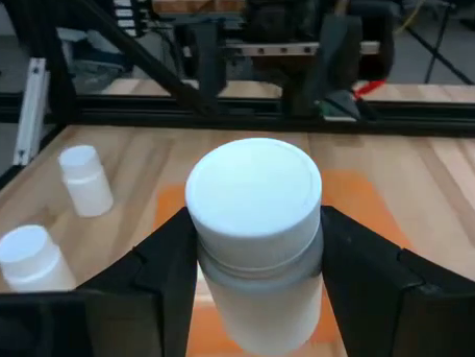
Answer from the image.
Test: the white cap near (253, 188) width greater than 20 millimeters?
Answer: Yes
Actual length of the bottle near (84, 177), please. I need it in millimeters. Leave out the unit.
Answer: 77
